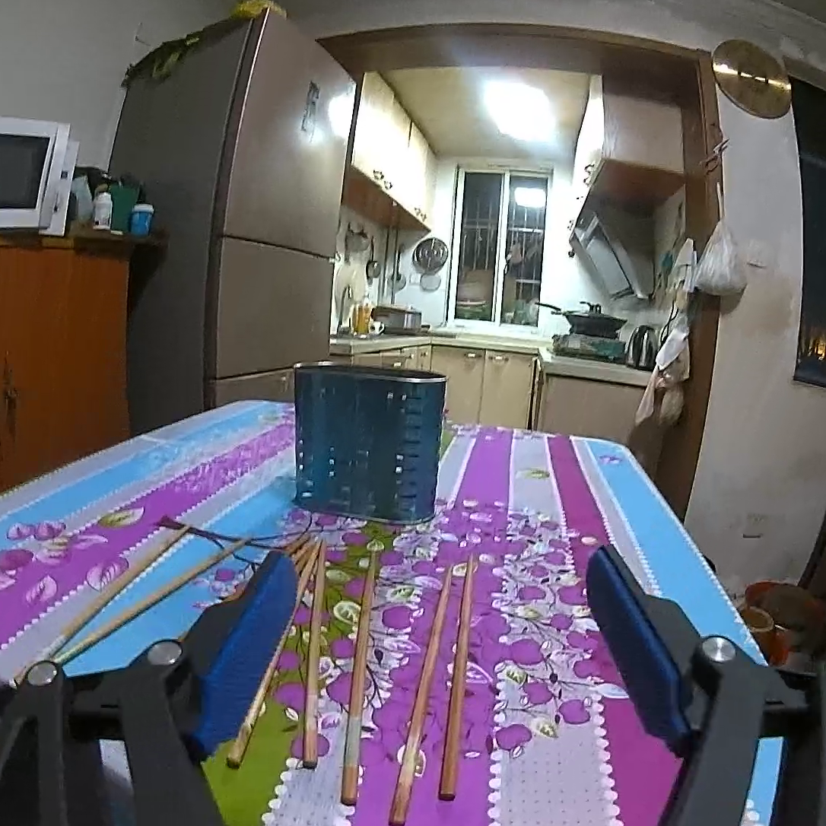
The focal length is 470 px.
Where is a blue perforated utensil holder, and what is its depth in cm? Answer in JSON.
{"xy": [370, 427], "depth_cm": 41.8}
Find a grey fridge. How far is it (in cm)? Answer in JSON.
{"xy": [234, 135], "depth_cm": 86.9}
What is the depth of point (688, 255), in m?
1.41
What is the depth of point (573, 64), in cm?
136.5
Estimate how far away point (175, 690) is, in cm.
6.1
